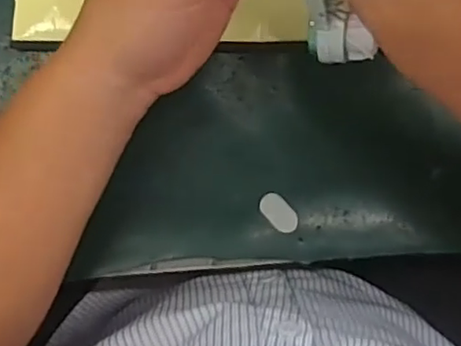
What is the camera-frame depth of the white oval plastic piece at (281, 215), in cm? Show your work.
Edges: (263, 195), (294, 232)
True size parallel to the image plane ≈ 2.9 cm
Size in the image = sqrt((294 - 263)^2 + (232 - 195)^2) = 48 px
Focal length ≈ 610 px
Depth = focal length * true size / size in the image = 610 * 2.9 / 48 = 36.9 cm
